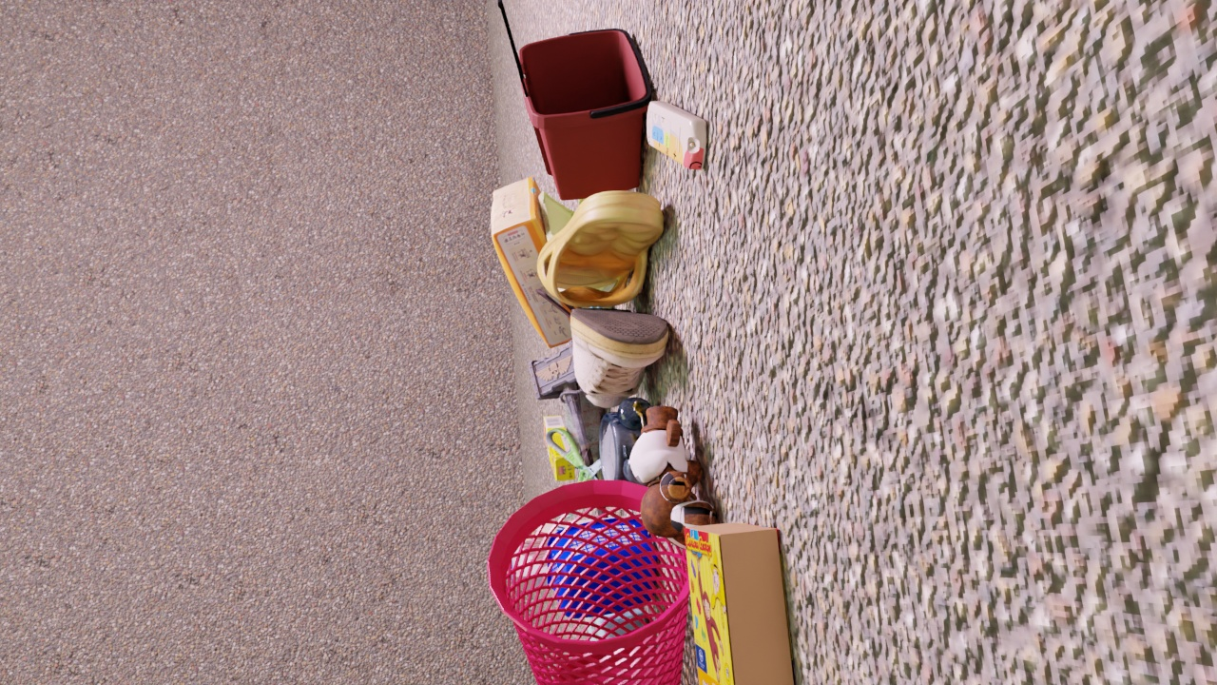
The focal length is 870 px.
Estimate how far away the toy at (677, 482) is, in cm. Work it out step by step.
Opposite edges: (645, 410), (683, 533)
Physical span ≈ 10.7 cm
Span in the image = √((683 - 645)² + (533 - 410)²) = 129 px
Distance from the camera = focal length × physical span / span in the image = 870 × 10.7 / 129 = 72.2 cm
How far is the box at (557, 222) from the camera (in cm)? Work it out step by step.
Opposite edges: (545, 192), (601, 290)
Physical span ≈ 14.6 cm
Span in the image = √((601 - 545)² + (290 - 192)²) = 113 px
Distance from the camera = focal length × physical span / span in the image = 870 × 14.6 / 113 = 112.4 cm
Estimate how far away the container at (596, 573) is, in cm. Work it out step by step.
Opposite edges: (547, 572), (660, 572)
Physical span ≈ 12.1 cm
Span in the image = 660 - 547 = 113 px
Distance from the camera = focal length × physical span / span in the image = 870 × 12.1 / 113 = 93.2 cm
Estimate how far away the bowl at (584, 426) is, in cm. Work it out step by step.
Opposite edges: (568, 388), (591, 464)
Physical span ≈ 11.4 cm
Span in the image = √((591 - 568)² + (464 - 388)²) = 79 px
Distance from the camera = focal length × physical span / span in the image = 870 × 11.4 / 79 = 125.5 cm
